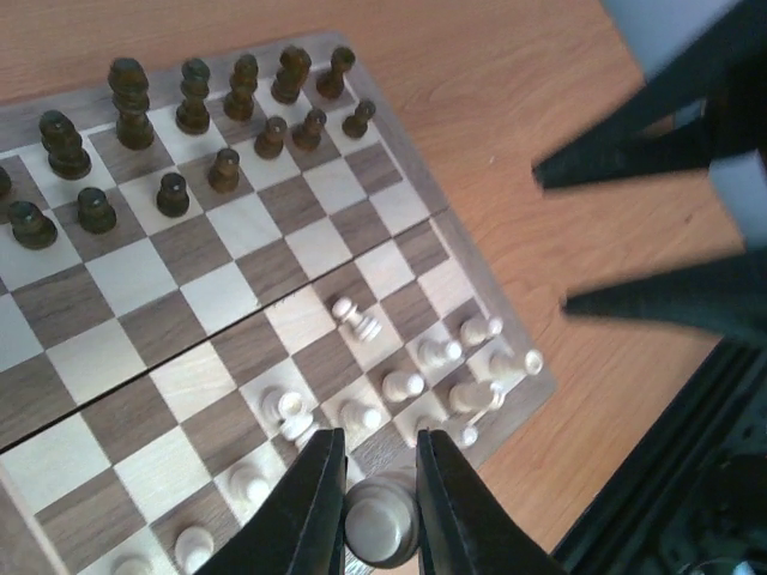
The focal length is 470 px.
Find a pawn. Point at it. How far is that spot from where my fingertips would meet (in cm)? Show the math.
Where the fingertips would meet: at (382, 458), depth ≈ 9.5 cm
Pawn: at (355, 125), depth ≈ 28.5 cm
Ahead = object depth − fingertip depth = 28.5 − 9.5 = 19.0 cm
Right of the fingertips ≈ -1.5 cm
Down from the fingertips ≈ -13.5 cm
Total distance = √(ahead² + right² + down²) = √(19.0² + (-1.5)² + (-13.5)²) = 23.4 cm
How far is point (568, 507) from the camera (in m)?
0.324
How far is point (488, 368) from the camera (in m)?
0.295
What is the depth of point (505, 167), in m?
0.381
